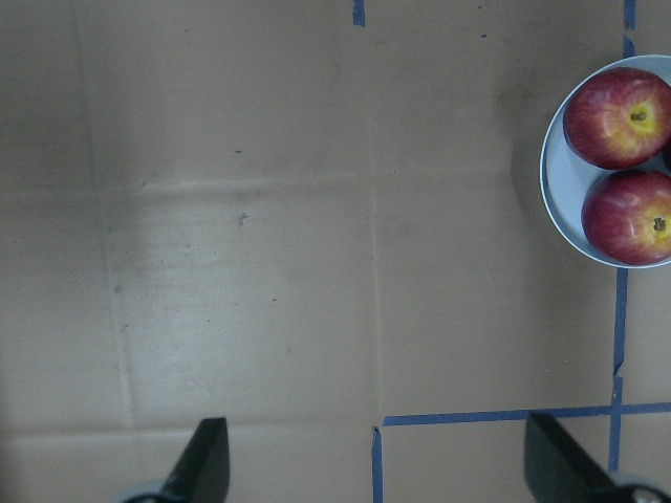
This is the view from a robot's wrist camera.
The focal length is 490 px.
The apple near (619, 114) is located 33.0 cm from the end effector's fingertips.
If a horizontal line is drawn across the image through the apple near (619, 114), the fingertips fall below it.
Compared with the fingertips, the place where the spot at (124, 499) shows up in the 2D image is lower.
